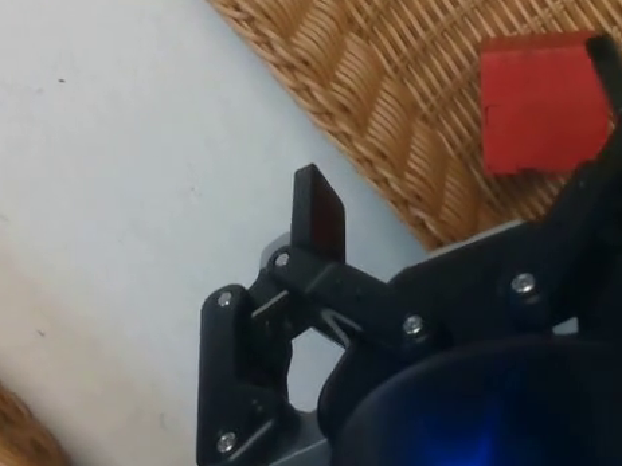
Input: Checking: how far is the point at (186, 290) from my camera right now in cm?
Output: 44.4 cm
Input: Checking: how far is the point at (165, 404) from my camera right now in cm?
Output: 47.1 cm
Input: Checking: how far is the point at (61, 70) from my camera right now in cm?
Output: 40.9 cm
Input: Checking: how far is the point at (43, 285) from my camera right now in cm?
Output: 45.3 cm
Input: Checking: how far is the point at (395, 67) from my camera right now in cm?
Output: 37.3 cm
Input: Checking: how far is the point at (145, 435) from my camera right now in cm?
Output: 48.0 cm
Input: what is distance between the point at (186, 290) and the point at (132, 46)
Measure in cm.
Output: 13.0 cm
